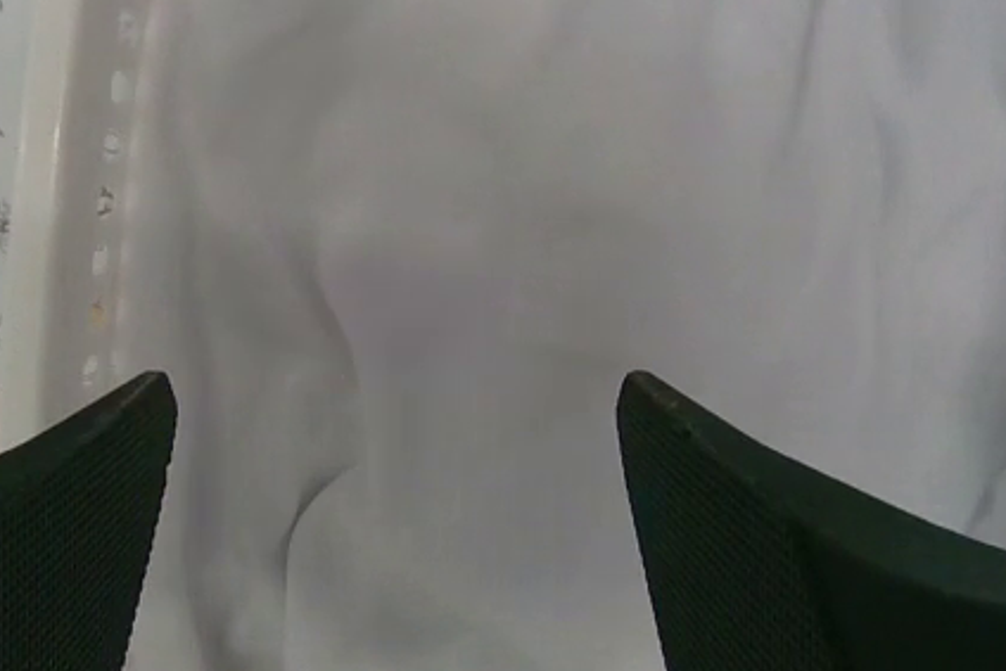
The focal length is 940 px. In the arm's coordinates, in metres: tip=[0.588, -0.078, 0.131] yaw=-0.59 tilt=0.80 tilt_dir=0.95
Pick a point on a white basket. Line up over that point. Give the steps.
White basket: at (72, 278)
Going straight down, the gripper lands at: (388, 329)
Gap right in the image ≈ -0.060 m
Gap up in the image ≈ 0.015 m
Image right, in the arm's axes = (cos(yaw), sin(yaw)) = (cos(-0.59), sin(-0.59)) = (0.831, -0.556)
Image up, in the arm's axes = (-sin(yaw), cos(yaw)) = (0.556, 0.831)
Move = gap right · image right + gap up · image up = -0.060 · (0.831, -0.556) + 0.015 · (0.556, 0.831) = (-0.042, 0.046) m
New position = tip + move = (0.588, -0.078) + (-0.042, 0.046) = (0.546, -0.032) m
Distance to move = √((-0.042)² + 0.046²) = 0.062 m
Lined up to begin with (within 0.02 m)? 0.062 ≥ 0.02, so no
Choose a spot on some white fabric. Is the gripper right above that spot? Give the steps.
White fabric: at (698, 36)
Going straight down, the gripper lands at: (388, 329)
Gap right in the image ≈ 0.069 m
Gap up in the image ≈ 0.066 m
Image right, in the arm's axes = (cos(yaw), sin(yaw)) = (cos(-0.59), sin(-0.59)) = (0.831, -0.556)
Image up, in the arm's axes = (-sin(yaw), cos(yaw)) = (0.556, 0.831)
Move = gap right · image right + gap up · image up = 0.069 · (0.831, -0.556) + 0.066 · (0.556, 0.831) = (0.094, 0.016) m
New position = tip + move = (0.588, -0.078) + (0.094, 0.016) = (0.682, -0.062) m
Distance to move = √(0.094² + 0.016²) = 0.095 m
Lined up (within 0.02 m)? 0.095 ≥ 0.02, so no
